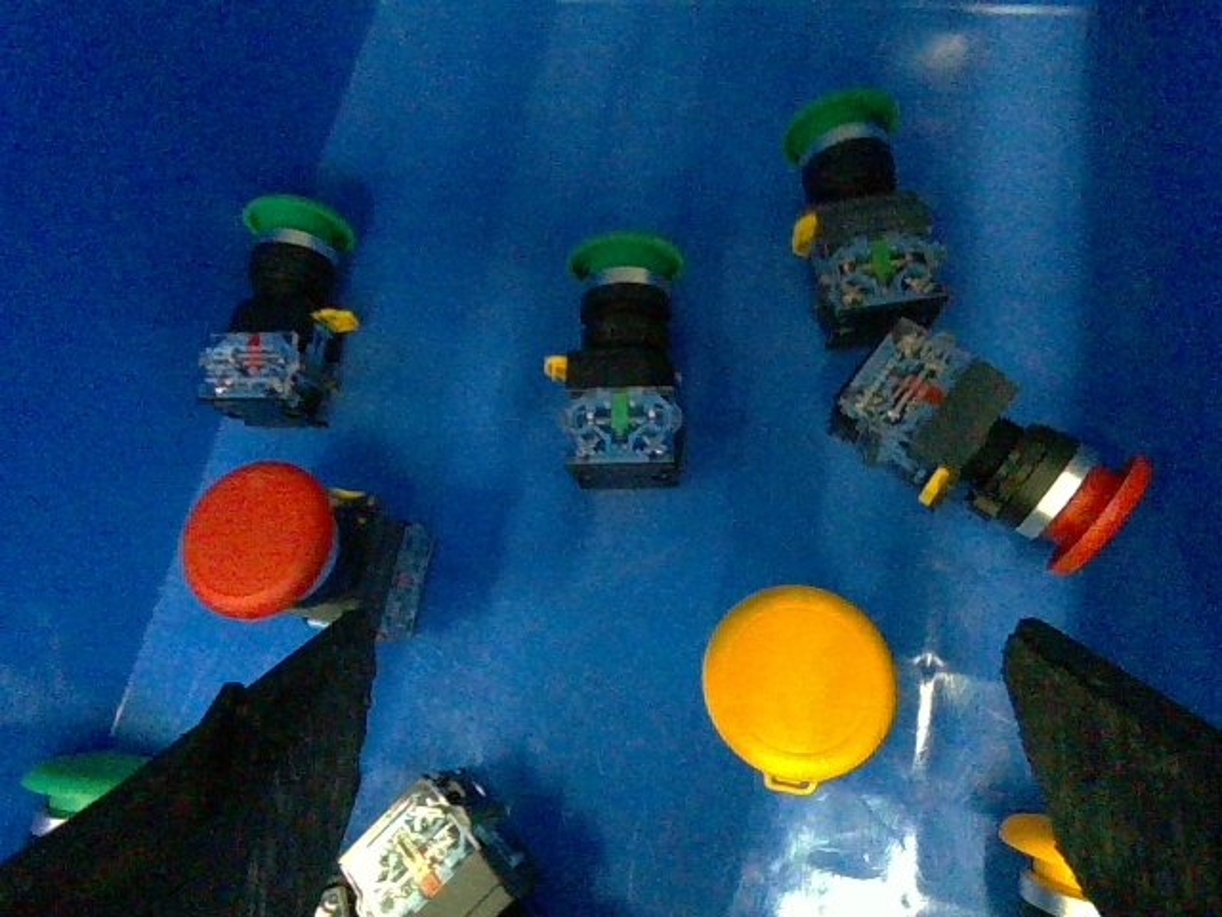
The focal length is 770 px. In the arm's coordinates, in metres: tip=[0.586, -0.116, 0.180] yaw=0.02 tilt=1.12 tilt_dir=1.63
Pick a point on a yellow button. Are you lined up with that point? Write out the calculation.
Yellow button: at (799, 681)
Going straight down, the gripper lands at: (661, 807)
Error right in the picture ≈ 0.024 m
Error up in the picture ≈ 0.009 m
Picture right, in the arm's axes = (cos(yaw), sin(yaw)) = (cos(0.02), sin(0.02)) = (1.000, 0.020)
Picture up, in the arm's axes = (-sin(yaw), cos(yaw)) = (-0.020, 1.000)
Move = error right · picture right + error up · picture up = 0.024 · (1.000, 0.020) + 0.009 · (-0.020, 1.000) = (0.024, 0.009) m
Goal = tip + move = (0.586, -0.116) + (0.024, 0.009) = (0.610, -0.107) m
Length of the move = √(0.024² + 0.009²) = 0.026 m
Lined up (within 0.02 m)? 0.026 ≥ 0.02, so no
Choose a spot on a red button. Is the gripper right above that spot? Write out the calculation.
Red button: at (256, 539)
Going straight down, the gripper lands at: (661, 807)
Error right in the picture ≈ -0.092 m
Error up in the picture ≈ 0.044 m
Picture right, in the arm's axes = (cos(yaw), sin(yaw)) = (cos(0.02), sin(0.02)) = (1.000, 0.020)
Picture up, in the arm's axes = (-sin(yaw), cos(yaw)) = (-0.020, 1.000)
Move = error right · picture right + error up · picture up = -0.092 · (1.000, 0.020) + 0.044 · (-0.020, 1.000) = (-0.093, 0.042) m
Goal = tip + move = (0.586, -0.116) + (-0.093, 0.042) = (0.493, -0.074) m
Length of the move = √((-0.093)² + 0.042²) = 0.102 m
Lined up (within 0.02 m)? 0.102 ≥ 0.02, so no
